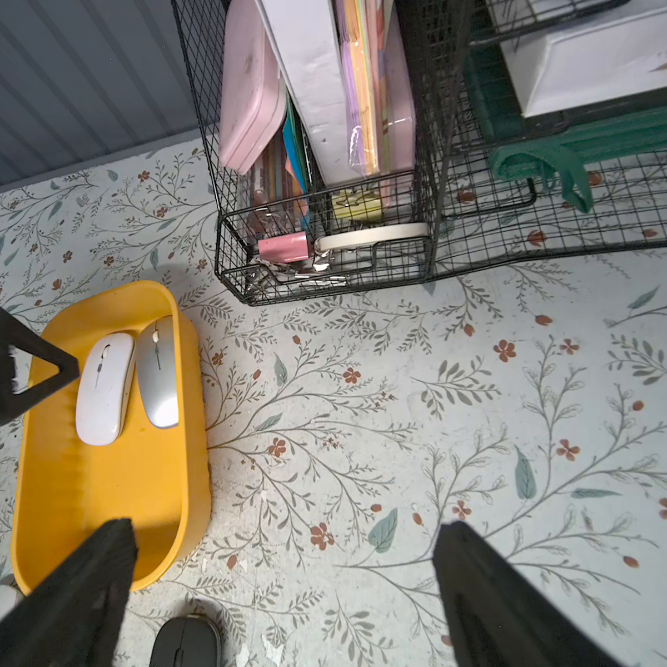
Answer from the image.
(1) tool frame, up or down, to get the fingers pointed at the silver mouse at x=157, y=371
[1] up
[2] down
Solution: 2
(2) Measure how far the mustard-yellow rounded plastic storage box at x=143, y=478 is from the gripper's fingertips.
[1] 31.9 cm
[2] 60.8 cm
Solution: 1
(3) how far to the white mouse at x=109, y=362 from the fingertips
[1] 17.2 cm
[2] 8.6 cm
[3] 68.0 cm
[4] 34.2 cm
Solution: 4
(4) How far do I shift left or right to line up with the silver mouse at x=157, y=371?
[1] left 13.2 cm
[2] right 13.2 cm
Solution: 1
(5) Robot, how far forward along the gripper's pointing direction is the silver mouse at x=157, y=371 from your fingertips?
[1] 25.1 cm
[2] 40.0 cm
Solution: 1
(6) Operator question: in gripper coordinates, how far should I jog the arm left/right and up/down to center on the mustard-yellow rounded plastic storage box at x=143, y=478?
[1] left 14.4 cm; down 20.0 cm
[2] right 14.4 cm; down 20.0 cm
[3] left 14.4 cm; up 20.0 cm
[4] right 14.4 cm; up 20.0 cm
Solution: 1
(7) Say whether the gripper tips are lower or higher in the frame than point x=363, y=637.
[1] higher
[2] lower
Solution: 1
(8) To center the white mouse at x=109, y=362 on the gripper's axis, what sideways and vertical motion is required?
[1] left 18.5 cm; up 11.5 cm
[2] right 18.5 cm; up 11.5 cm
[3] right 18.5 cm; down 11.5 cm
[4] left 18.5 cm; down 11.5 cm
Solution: 4
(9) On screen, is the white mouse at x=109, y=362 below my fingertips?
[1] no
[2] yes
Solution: 1
